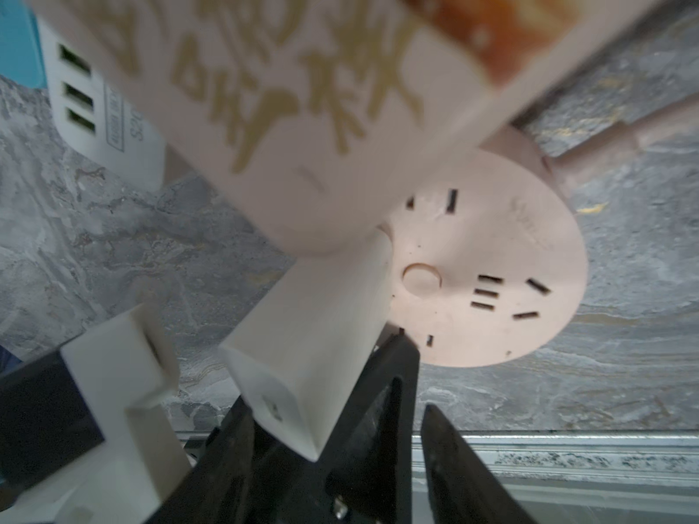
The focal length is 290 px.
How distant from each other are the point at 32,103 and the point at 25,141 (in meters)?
0.03

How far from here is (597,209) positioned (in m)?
0.12

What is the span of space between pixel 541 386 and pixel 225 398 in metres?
0.25

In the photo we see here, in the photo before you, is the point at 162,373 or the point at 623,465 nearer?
the point at 162,373

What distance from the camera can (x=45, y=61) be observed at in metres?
0.10

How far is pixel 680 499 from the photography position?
201mm

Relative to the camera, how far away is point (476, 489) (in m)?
0.06

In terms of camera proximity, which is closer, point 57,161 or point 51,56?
point 51,56

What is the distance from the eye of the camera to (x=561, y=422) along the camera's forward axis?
19.0 cm

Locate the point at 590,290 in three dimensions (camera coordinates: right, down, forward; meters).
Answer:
(0.110, 0.012, 0.137)

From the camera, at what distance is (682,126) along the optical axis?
0.10m

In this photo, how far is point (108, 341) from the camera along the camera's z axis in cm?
9.4

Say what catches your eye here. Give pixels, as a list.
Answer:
- blurred gold-lettered block (273, 114)

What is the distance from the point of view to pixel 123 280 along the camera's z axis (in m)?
0.20

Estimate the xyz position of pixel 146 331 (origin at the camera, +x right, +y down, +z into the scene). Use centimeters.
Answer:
(-7.0, 2.2, 10.0)

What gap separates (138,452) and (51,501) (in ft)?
0.10

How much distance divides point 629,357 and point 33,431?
246 mm

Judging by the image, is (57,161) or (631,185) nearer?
(631,185)
